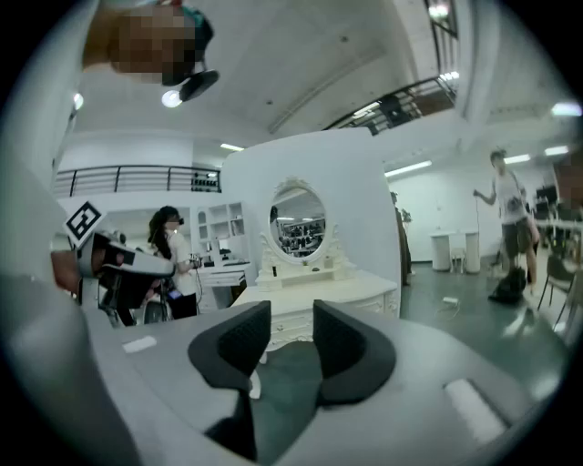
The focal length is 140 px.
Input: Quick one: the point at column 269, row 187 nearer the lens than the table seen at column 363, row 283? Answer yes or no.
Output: No
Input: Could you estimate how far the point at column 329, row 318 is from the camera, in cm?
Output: 8.2 cm
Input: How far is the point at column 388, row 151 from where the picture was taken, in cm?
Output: 222.8 cm
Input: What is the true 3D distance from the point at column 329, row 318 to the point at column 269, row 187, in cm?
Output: 201.7 cm
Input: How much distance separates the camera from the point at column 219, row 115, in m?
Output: 3.352 m
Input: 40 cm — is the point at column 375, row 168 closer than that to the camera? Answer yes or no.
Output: No
